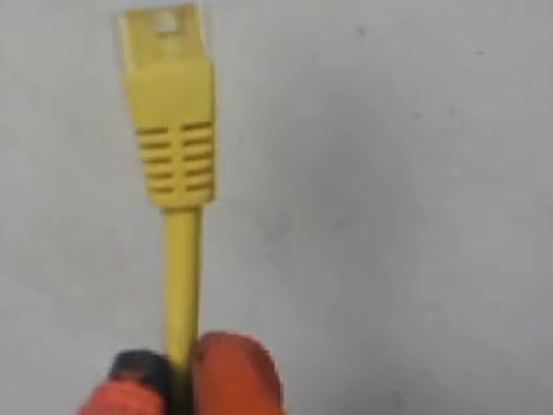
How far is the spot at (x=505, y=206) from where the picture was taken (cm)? I'd estimate 17.7cm.
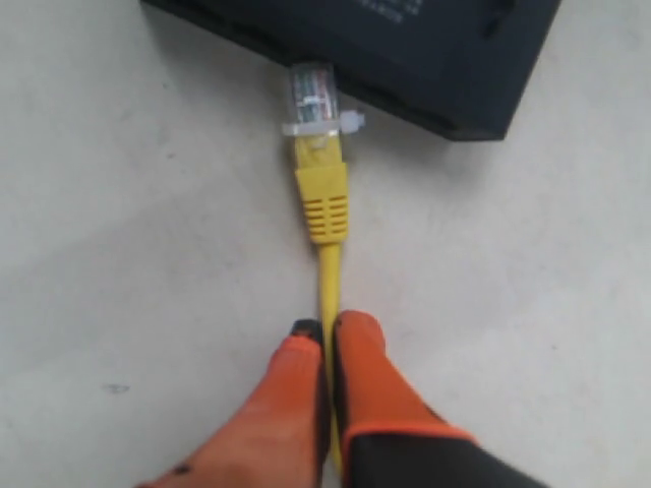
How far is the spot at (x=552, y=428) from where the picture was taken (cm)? I'd estimate 15.0cm.
